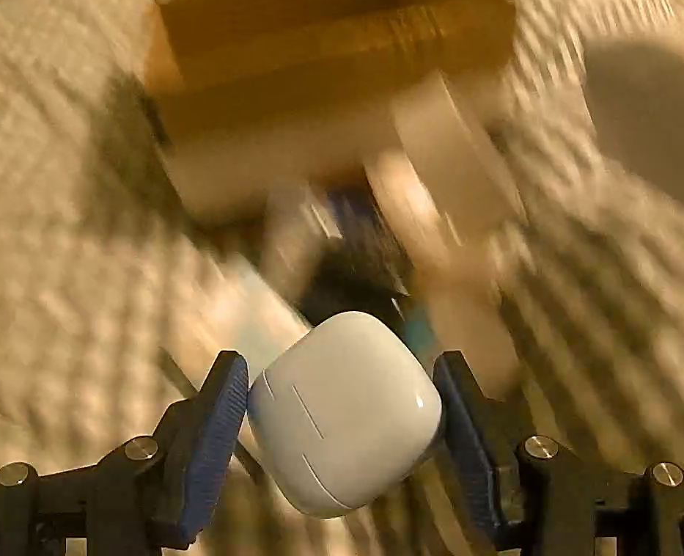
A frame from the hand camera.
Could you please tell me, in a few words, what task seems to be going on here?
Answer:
Gripping a small white case
How far does the white rounded case at (345, 414) lie from the point of view of this shot? (Unit: cm) Roughly is fine. Say it as you would aloud.
Answer:
ten centimetres
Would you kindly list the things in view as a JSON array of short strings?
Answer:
["white rounded case", "two dark gripper fingers", "brown box-like object", "blurred pile of mixed items", "light ridged or striped surface"]
What's the distance to the spot at (289, 66) from the camera position? (Unit: cm) Roughly is fine. Say it as you would aloud.
Answer:
twenty-two centimetres
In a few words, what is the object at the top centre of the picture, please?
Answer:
A blurry brown cardboard-like box
Checking: how far is the white rounded case at (345, 414) from the spot at (124, 139)? (Unit: cm) Roughly is fine. Say it as you would aloud.
Answer:
twenty-eight centimetres
